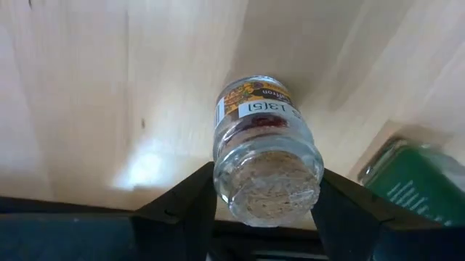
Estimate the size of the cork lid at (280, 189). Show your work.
Actual span ≈ 2.9 cm
Edges: (232, 189), (319, 189)
Span in pixels = 319 − 232 = 87 px
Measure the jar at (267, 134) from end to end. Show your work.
Actual span ≈ 6.6 cm
Edges: (266, 76), (270, 226)
Span in pixels = √((270 − 266)² + (226 − 76)²) = 150 px
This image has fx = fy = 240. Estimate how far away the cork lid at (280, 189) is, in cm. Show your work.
Depth = focal length × actual span ÷ span in pixels = 240 × 2.9 ÷ 87 = 8.0 cm
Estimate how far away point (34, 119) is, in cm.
12.0
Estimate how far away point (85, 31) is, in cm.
9.7
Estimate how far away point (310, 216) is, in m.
0.184
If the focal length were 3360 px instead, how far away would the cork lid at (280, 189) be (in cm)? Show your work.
Depth = focal length × actual span ÷ span in pixels = 3360 × 2.9 ÷ 87 = 112.0 cm
